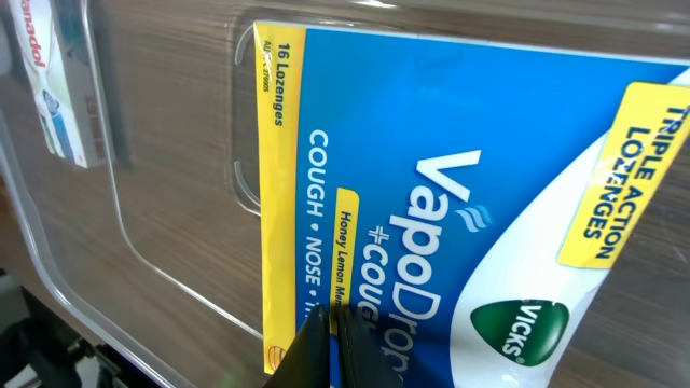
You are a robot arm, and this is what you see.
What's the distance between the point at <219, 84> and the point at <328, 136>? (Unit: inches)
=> About 5.5 inches apart.
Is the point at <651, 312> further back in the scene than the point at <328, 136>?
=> yes
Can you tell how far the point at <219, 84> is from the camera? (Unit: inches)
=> Somewhere near 7.6 inches.
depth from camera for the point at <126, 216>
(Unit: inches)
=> Looks like 11.3 inches.
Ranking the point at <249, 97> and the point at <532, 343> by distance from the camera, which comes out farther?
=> The point at <249, 97>, it's more distant.
